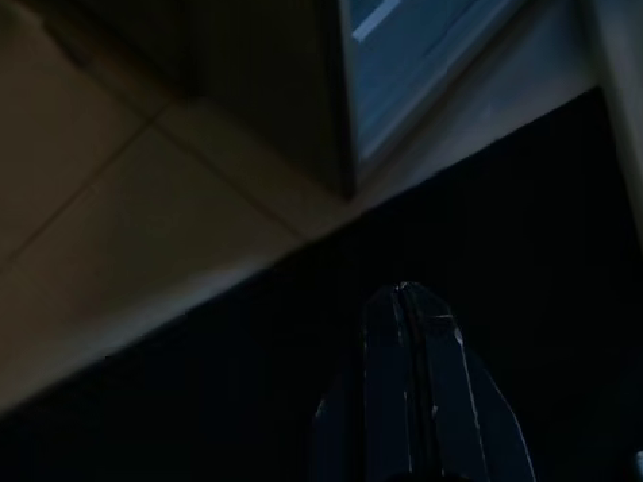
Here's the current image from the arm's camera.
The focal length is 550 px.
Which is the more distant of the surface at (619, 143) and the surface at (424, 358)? the surface at (619, 143)
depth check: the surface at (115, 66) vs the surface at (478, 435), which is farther the surface at (115, 66)
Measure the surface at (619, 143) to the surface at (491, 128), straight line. 16.4 cm
